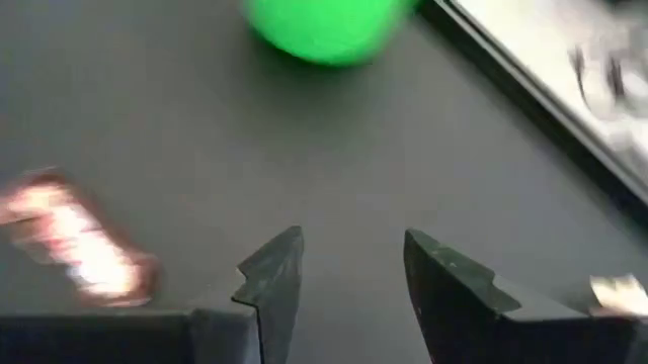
[request] How far does the camera sit from the green bucket at pixel (x=326, y=29)? A rough figure will do.
[reply] 8 inches
[request] Along the viewing direction, how far away is the blurred pink-red bar at pixel (x=76, y=243)? A rough figure will do.
[reply] 7 inches
[request] Which one is farther, camera-wise: the spot at pixel (x=338, y=287) or the spot at pixel (x=544, y=108)?
[reply] the spot at pixel (x=544, y=108)
